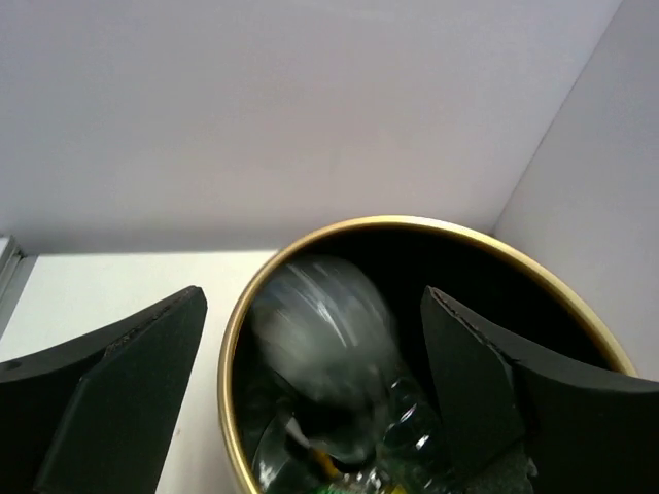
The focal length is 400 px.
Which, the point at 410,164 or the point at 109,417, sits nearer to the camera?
the point at 109,417

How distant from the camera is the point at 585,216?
506mm

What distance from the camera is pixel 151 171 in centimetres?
50.9

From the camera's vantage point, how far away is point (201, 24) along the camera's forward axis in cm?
39.7

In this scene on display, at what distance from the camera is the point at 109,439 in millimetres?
87

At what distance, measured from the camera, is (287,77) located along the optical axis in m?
0.450

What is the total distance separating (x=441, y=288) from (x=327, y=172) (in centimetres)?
30.3

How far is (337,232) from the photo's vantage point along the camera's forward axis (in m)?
0.269

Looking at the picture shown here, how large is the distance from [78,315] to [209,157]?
9.91 inches

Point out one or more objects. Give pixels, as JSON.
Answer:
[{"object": "clear bottle", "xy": [324, 345]}]

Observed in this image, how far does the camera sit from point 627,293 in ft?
1.476

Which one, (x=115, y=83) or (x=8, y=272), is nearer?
(x=115, y=83)

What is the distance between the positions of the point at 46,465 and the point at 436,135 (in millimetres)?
543

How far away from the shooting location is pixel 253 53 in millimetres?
425

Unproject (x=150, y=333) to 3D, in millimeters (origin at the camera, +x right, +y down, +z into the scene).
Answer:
(-47, 21, 106)

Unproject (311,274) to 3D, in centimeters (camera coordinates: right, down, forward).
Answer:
(-1.2, 1.4, 26.7)

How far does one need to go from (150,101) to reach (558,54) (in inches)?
18.94

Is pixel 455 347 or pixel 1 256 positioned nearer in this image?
pixel 455 347
